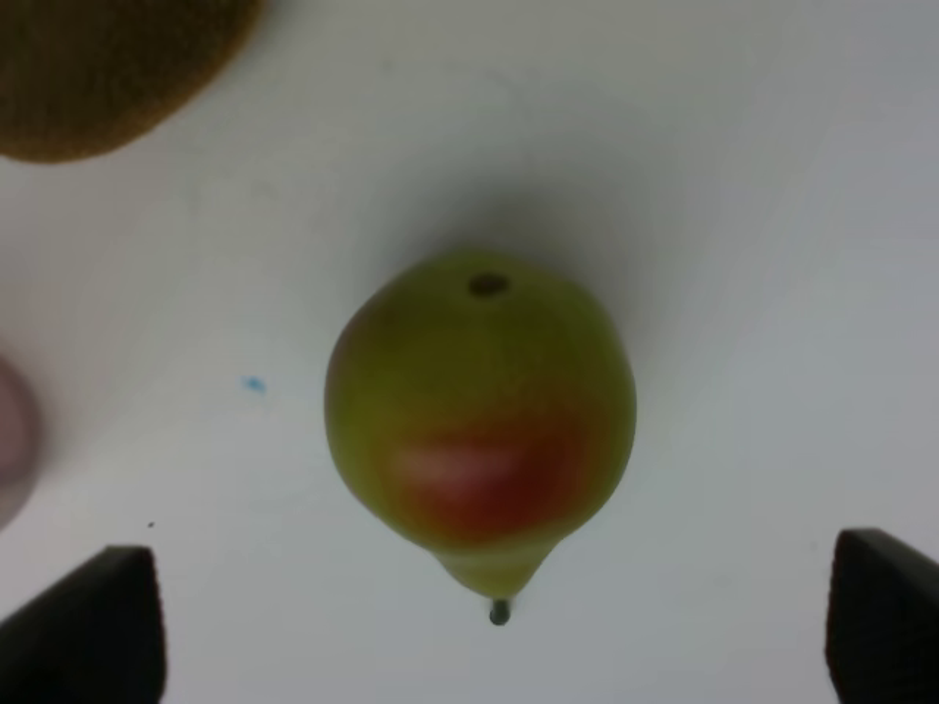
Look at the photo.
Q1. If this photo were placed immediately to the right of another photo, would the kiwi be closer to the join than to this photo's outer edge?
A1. yes

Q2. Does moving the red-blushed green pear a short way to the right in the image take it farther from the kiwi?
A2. yes

